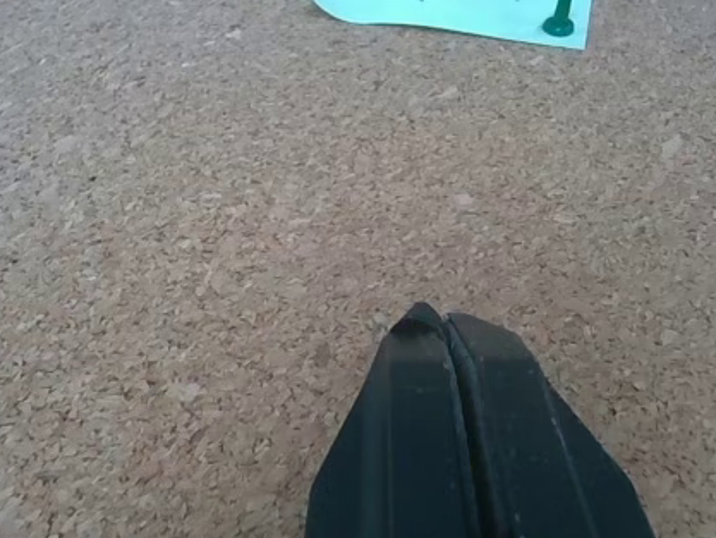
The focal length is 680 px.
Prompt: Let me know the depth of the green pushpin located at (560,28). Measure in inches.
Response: The depth is 6.7 in.

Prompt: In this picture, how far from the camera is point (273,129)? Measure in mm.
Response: 148 mm, roughly.

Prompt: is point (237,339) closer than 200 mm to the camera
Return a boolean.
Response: true

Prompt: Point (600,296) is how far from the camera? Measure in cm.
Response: I'd estimate 11.2 cm.

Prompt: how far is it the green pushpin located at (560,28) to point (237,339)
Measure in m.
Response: 0.117 m

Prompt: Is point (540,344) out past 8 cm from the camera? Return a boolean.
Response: true

